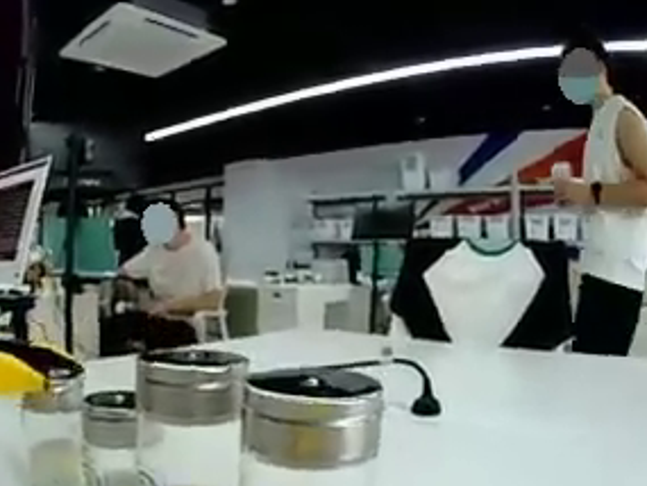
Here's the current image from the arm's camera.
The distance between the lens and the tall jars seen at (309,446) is 15.5 cm.
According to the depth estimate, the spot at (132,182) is 222.2 cm from the camera.
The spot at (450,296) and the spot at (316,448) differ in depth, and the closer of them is the spot at (316,448).
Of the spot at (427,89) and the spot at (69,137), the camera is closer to the spot at (69,137).
